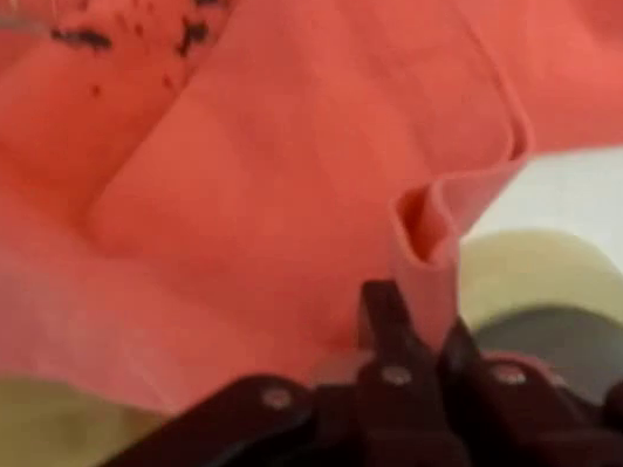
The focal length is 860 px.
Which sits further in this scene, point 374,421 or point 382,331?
point 382,331

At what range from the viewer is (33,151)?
0.807 ft

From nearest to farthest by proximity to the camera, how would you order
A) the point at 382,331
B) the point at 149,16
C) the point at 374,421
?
the point at 374,421
the point at 382,331
the point at 149,16

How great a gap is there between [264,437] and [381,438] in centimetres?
1.6

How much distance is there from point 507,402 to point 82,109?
0.171 m

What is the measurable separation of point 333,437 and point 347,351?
0.047 m

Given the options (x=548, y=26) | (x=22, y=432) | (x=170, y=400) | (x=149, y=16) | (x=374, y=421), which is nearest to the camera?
(x=374, y=421)

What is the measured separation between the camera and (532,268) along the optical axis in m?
0.338

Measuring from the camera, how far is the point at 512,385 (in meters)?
0.127

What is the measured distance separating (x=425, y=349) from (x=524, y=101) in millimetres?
177

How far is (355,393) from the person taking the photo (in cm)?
12.6

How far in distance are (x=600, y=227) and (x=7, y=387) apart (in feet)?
0.793

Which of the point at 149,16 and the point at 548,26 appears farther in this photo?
the point at 548,26

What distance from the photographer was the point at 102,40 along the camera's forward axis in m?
0.250

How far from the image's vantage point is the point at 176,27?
0.251 meters

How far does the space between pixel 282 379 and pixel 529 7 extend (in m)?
0.197

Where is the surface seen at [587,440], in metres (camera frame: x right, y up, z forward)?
(0.033, -0.025, 0.106)

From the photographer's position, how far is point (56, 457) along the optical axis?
350 mm

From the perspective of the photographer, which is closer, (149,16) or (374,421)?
(374,421)

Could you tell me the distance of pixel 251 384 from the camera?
0.398 feet

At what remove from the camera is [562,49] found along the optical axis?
0.291m

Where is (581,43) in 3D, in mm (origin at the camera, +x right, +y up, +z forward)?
(88, 63, 291)

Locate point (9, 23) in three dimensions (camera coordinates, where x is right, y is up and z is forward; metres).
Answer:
(-0.089, 0.062, 0.246)
